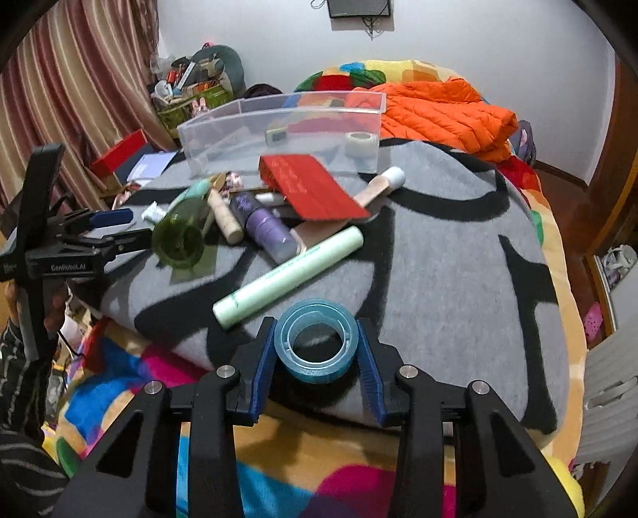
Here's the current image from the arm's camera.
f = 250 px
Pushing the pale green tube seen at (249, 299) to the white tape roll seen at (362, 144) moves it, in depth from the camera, farther
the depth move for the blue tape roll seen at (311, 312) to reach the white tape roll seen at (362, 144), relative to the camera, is farther
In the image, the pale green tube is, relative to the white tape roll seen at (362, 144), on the left.
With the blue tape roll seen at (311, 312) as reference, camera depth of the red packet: farther.
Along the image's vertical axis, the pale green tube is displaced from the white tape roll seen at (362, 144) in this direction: down.
